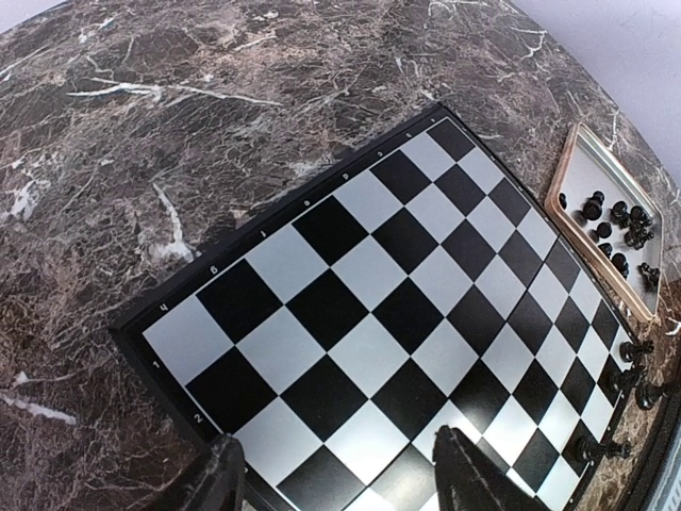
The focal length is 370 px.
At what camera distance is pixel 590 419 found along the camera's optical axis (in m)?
0.195

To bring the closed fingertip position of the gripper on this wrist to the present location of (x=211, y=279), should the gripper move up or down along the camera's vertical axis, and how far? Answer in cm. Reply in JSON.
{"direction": "up", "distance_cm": 4.3}

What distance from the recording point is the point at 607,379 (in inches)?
8.29

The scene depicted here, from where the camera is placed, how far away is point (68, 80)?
0.704 ft

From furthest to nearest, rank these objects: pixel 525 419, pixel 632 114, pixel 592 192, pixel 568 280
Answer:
pixel 632 114, pixel 592 192, pixel 568 280, pixel 525 419

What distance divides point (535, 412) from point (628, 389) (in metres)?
0.116

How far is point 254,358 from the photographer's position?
16.6cm

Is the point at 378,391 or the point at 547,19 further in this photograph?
the point at 547,19

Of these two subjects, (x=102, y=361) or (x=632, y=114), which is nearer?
(x=102, y=361)

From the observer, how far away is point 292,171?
0.748ft

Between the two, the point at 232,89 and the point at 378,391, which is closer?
the point at 378,391

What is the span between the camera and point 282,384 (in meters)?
0.164

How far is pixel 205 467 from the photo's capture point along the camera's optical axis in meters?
0.068

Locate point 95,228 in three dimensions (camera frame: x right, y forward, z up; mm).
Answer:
(-139, 184, 17)

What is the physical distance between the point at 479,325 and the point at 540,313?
0.054 metres

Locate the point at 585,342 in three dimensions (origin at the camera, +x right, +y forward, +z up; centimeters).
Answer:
(18.5, 21.7, -6.2)

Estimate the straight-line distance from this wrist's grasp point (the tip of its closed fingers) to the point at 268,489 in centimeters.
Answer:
8.1

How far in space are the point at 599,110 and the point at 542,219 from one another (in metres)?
0.319

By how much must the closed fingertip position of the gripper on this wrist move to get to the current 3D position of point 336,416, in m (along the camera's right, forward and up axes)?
(0.000, 0.072, -0.023)

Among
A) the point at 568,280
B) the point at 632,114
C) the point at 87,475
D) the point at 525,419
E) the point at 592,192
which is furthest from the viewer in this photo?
the point at 632,114

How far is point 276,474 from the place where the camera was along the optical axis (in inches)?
5.83

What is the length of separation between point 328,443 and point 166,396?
7.9 cm

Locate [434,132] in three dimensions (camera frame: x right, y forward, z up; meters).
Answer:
(0.075, 0.250, 0.091)

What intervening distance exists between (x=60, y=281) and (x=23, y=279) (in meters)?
0.027

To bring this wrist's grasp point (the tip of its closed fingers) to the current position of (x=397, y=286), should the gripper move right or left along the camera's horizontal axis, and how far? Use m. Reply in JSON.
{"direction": "right", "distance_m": 0.033}

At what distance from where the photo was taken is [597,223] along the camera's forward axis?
29.2cm

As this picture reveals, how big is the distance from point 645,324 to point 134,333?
422 mm
